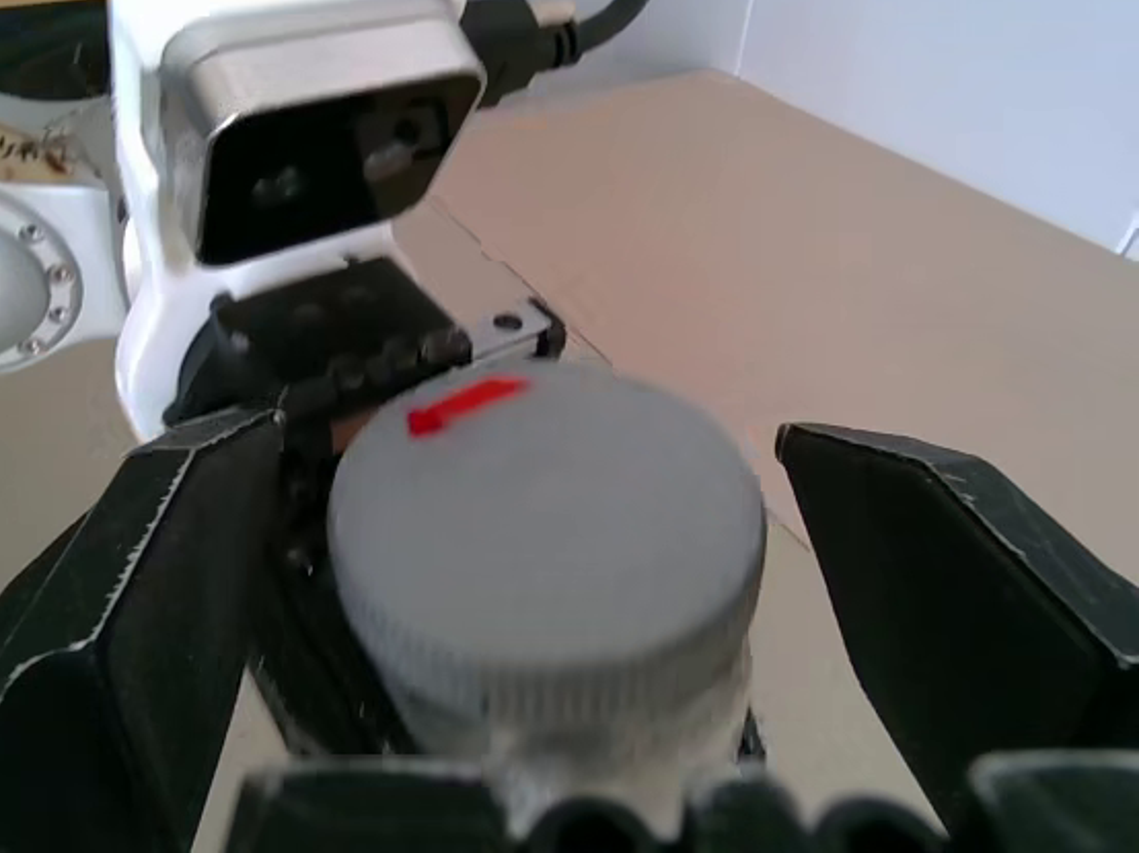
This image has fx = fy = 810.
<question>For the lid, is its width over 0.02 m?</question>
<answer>Yes.</answer>
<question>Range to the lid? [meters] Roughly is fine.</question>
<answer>The depth is 0.08 m.</answer>
